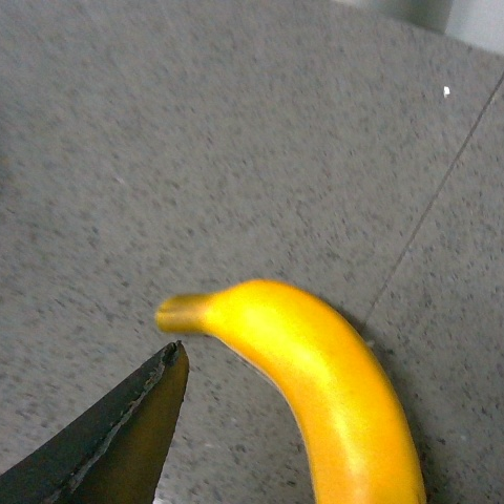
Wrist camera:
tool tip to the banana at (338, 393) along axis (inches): 0.9
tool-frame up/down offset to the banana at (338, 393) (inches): down by 1.6
